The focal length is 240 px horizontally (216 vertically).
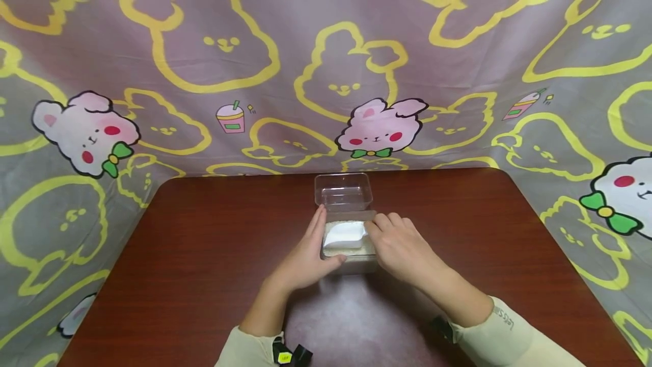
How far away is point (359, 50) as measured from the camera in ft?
1.256

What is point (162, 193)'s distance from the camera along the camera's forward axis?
677mm

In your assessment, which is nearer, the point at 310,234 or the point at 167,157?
the point at 310,234

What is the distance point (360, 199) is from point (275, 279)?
32.7cm

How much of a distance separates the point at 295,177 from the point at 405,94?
0.398 m

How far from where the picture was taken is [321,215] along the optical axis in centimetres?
45.2

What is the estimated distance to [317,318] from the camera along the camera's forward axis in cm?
45.6

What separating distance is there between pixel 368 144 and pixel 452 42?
0.254 meters

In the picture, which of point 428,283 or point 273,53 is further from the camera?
point 273,53

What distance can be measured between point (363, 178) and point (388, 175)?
12.7 cm

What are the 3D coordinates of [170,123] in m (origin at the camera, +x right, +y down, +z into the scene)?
(-0.323, -0.139, 0.498)

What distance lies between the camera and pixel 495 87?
1.419 ft

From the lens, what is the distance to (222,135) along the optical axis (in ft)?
1.739

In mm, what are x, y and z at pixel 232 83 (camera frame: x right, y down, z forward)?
(-168, -199, 431)

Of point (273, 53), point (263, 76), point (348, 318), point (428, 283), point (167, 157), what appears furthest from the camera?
point (167, 157)

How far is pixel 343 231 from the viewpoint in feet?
1.496

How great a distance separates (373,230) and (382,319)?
0.210 meters

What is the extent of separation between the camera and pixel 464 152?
0.627 meters

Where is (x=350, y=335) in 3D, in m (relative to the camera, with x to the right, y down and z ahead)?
(0.043, 0.304, 0.434)

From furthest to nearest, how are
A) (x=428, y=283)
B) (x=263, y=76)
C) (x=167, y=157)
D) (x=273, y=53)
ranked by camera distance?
(x=167, y=157) → (x=263, y=76) → (x=273, y=53) → (x=428, y=283)

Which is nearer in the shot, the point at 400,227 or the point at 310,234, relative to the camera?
the point at 400,227

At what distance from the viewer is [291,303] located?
478 mm

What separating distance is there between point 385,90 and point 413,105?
0.072 m
